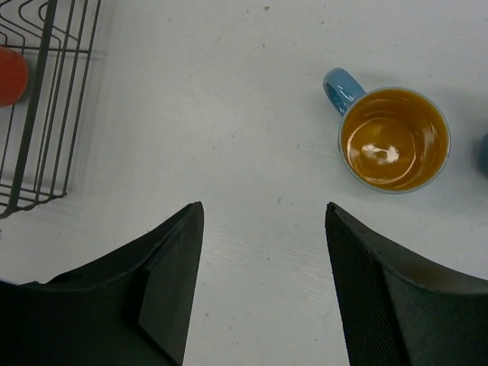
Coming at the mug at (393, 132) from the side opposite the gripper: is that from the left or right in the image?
Right
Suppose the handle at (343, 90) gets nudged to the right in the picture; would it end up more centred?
No
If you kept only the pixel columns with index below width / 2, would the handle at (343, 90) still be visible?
No
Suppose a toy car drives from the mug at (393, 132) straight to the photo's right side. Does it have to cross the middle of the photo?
No
